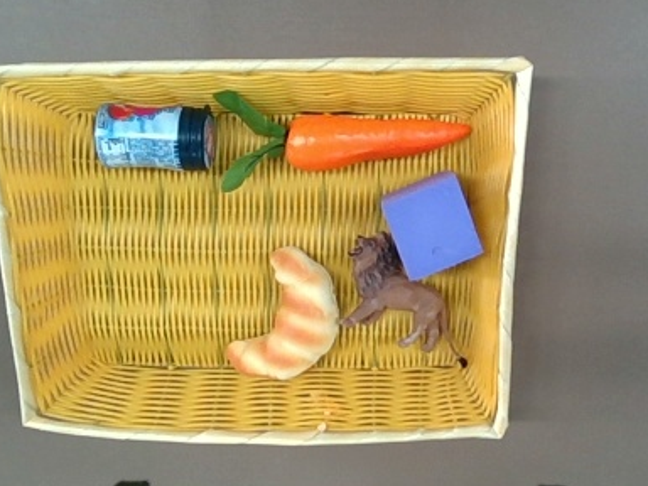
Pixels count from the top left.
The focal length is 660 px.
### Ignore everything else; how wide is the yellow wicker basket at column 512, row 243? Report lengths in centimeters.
37.8 cm.

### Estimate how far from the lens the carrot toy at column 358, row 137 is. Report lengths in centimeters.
49.3 cm.

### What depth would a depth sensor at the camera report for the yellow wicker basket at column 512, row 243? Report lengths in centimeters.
47.5 cm.

